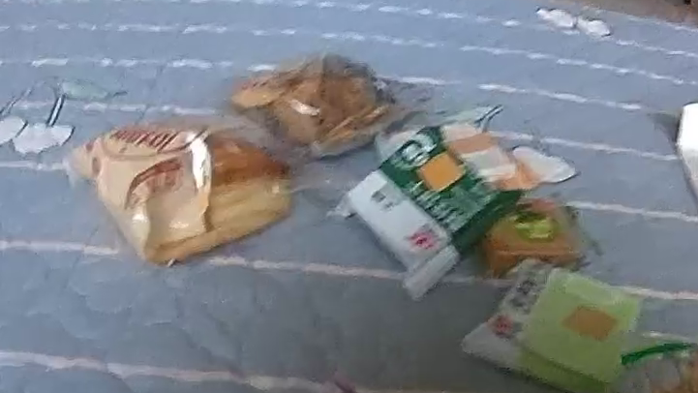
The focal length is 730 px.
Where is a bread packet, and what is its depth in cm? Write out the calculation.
Pixel: (184, 190)
Endpoints: (162, 122), (211, 248)
Size in pixels = sqrt((211 - 162)^2 + (248 - 122)^2) = 135 px
Actual size: about 5.8 cm
Distance = focal length * actual size / size in pixels = 730 * 5.8 / 135 = 31.4 cm
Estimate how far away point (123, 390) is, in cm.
25.4
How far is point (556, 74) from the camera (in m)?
0.486
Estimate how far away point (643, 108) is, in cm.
45.4
